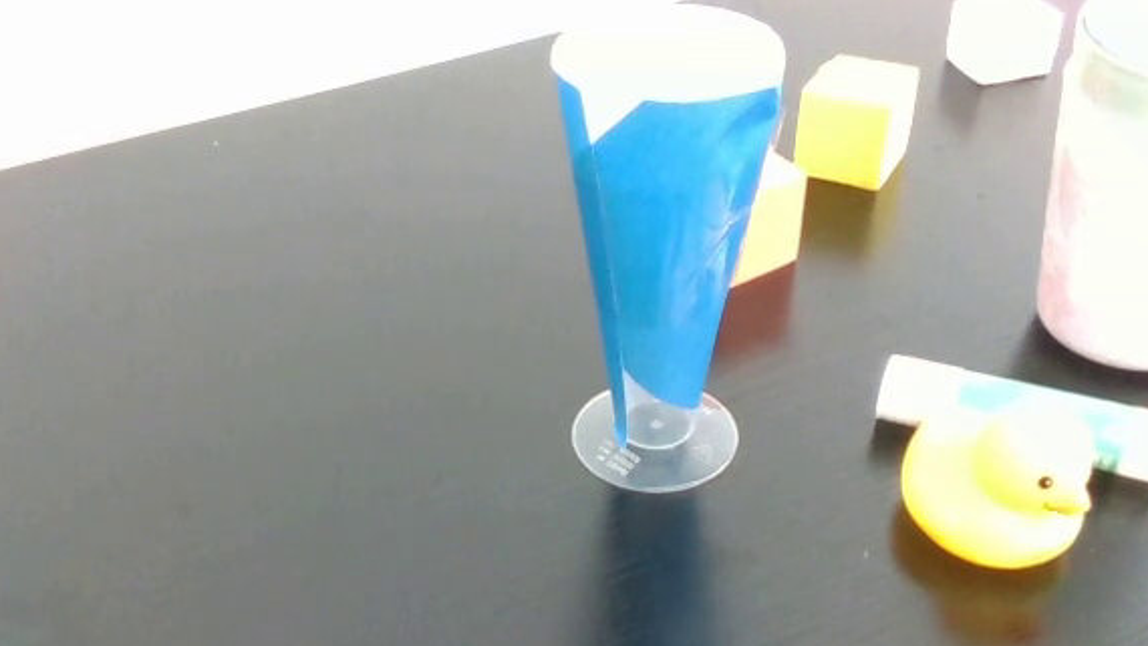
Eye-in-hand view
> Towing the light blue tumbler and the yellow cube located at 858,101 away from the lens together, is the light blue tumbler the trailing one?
yes
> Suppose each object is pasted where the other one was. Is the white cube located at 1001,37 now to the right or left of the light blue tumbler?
left
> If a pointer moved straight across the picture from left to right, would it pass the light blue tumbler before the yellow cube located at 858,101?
yes
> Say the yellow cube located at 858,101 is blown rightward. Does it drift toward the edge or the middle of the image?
the edge
